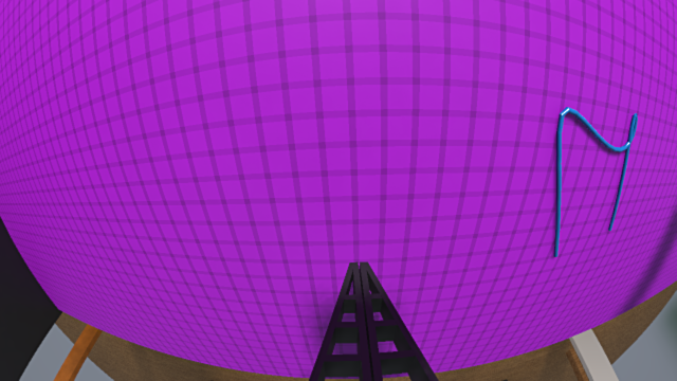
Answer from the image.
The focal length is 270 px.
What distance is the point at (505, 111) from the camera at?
~11.5 cm

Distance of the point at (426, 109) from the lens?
~11.7 cm

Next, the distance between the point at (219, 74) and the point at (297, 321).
~17.9 cm

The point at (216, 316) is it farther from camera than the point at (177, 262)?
Yes

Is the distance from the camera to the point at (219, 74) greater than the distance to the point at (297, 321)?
No

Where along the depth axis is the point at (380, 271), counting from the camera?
~16.5 cm

